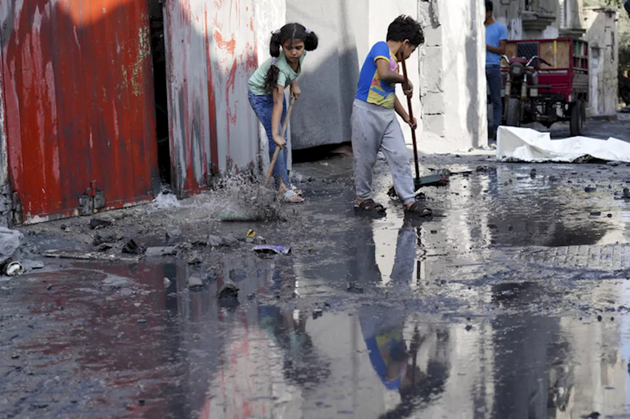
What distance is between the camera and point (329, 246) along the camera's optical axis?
602 centimetres

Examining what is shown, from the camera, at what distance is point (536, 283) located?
15.3 feet

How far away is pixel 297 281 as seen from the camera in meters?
4.91

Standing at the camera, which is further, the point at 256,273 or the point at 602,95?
the point at 602,95

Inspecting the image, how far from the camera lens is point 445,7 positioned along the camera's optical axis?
13961 mm

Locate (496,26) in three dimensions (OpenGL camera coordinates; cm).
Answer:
(293, 296, -1548)

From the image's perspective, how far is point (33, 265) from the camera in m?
5.33

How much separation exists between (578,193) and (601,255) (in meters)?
3.48

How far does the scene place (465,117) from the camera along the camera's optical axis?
14.8 metres

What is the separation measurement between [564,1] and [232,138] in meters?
18.6

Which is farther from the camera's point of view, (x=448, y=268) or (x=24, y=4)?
(x=24, y=4)

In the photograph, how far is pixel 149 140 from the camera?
785 centimetres

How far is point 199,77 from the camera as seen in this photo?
8.34 m

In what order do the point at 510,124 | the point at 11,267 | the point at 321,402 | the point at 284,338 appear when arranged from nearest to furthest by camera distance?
the point at 321,402 → the point at 284,338 → the point at 11,267 → the point at 510,124

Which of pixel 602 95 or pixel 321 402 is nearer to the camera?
pixel 321 402

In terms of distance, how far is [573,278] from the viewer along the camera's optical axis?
15.5 ft

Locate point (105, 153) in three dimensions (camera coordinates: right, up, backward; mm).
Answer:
(-1585, 423, -7262)

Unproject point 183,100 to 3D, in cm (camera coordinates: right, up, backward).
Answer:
(-111, 92, -810)

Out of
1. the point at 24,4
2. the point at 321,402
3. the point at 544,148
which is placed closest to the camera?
the point at 321,402

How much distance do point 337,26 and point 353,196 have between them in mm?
3717

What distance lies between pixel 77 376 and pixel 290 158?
21.4 feet

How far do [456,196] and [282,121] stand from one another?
1.71 metres

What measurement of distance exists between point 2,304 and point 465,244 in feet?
9.31
